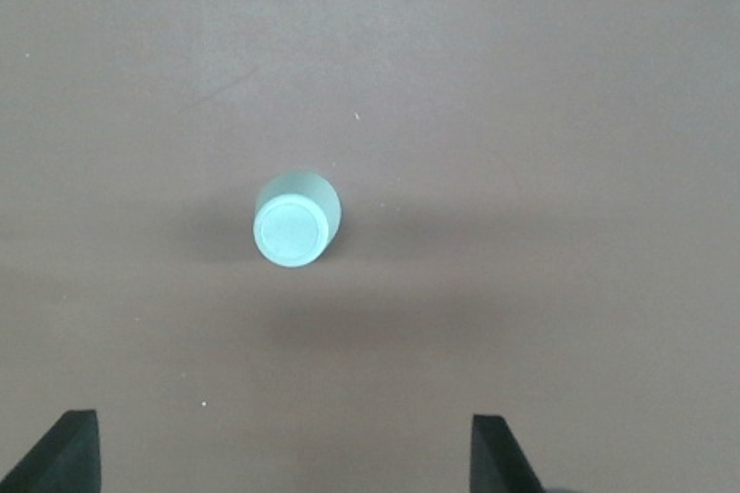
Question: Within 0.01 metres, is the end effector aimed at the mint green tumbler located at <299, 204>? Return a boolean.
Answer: False

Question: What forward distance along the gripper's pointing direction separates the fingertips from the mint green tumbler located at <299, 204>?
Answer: Roughly 313 millimetres ahead of the tips.

